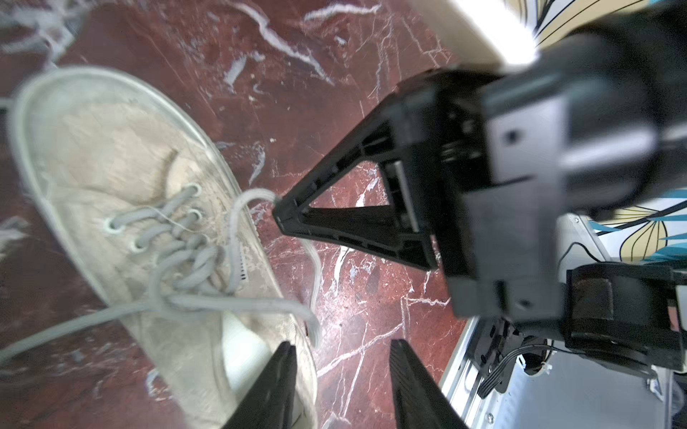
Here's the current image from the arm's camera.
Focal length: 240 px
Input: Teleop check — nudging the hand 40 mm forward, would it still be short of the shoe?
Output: yes
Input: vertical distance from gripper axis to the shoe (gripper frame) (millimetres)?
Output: 42 mm up
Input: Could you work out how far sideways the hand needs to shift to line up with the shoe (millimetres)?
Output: 131 mm to the left
